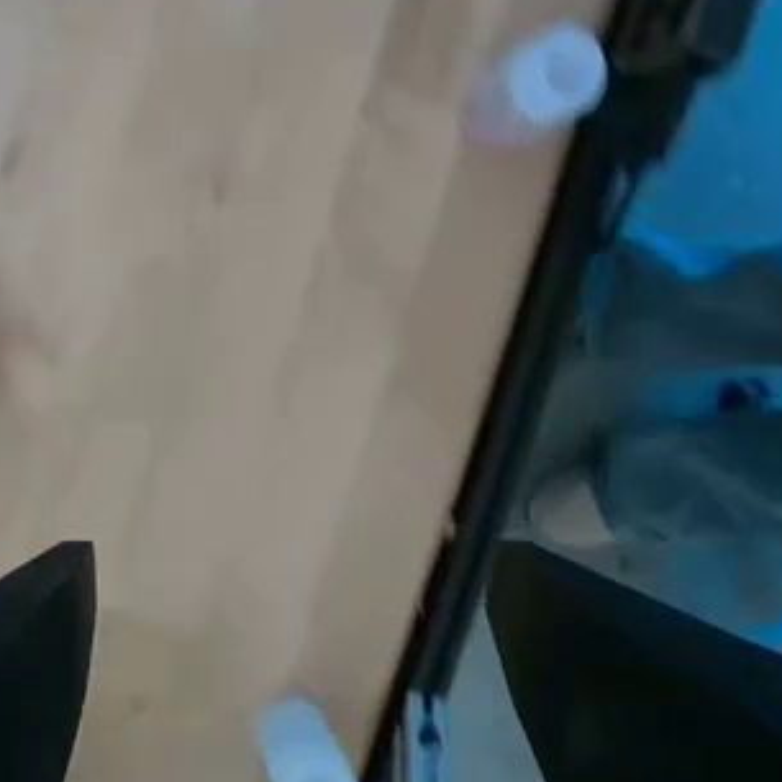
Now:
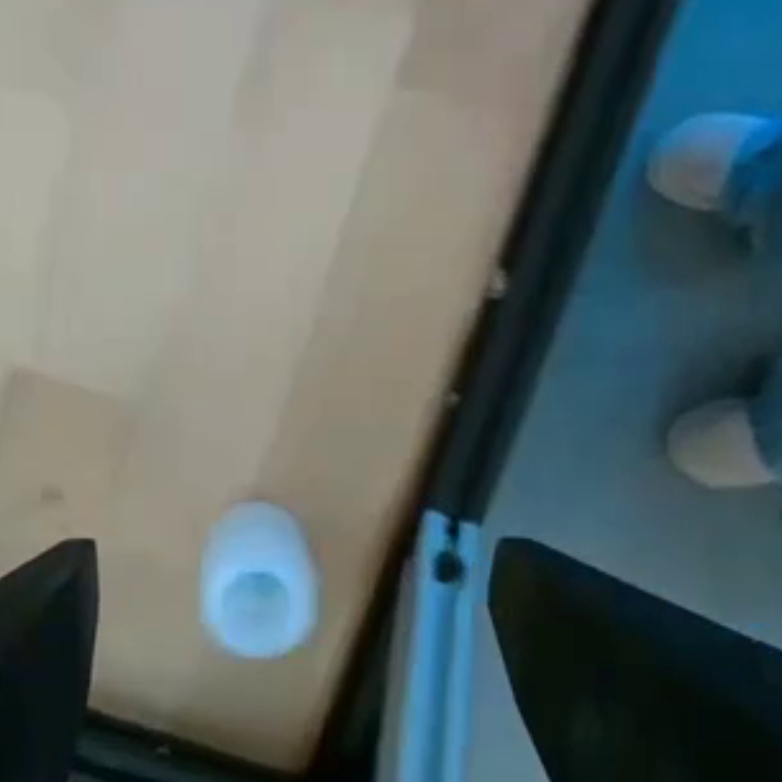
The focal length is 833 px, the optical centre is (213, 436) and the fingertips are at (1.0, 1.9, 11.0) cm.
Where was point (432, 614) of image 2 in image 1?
[421, 775]
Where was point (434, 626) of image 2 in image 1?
out of view
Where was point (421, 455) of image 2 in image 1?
[402, 656]
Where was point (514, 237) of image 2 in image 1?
[461, 495]
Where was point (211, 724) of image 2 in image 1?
out of view
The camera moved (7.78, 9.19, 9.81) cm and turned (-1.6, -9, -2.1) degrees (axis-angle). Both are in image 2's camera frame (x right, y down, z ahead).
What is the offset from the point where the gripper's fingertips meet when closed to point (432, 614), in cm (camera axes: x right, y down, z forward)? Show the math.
In image 1: (421, 775)
Lens distortion: small
With the camera's turn undone = (421, 775) rotated by (1.6, 9, 2.1) degrees = (551, 775)
Shift in y = 775 - 614 = 161 px
Pixels from centre = 775 - 436 = 339 px
Depth = (focal length * move down - pixels from centre * move ahead) / shift = (833 * 9.19 - 339 * 9.81) / 161 = (7655.27 - 3325.59) / 161 = 4329.68 / 161 = 26.9 cm
Right of the camera = (x - centre x) * depth / focal length = (432 - 213) * 26.9 / 833 = 7.1 cm
Down from the camera = (y - centre y) * depth / focal length = (614 - 436) * 26.9 / 833 = 5.7 cm
Offset = (right, down, depth) - fingertips = (7.1, 5.7, 26.9) - (1.0, 1.9, 11.0) = (6.1, 3.8, 15.9) cm
Would closing now pinch that exact spot? no
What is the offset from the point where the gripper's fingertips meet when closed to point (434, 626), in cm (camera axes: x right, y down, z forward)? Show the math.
In image 1: out of view, so can't triangulate
Depth by eye ~ 26.4 cm
Right of the camera = (x - centre x) * depth / focal length = (434 - 213) * 26.4 / 833 = 7.0 cm
Down from the camera = (y - centre y) * depth / focal length = (626 - 436) * 26.4 / 833 = 6.0 cm
Offset = (right, down, depth) - fingertips = (7.0, 6.0, 26.4) - (1.0, 1.9, 11.0) = (6.0, 4.1, 15.4) cm
Would closing now pinch that exact spot? no
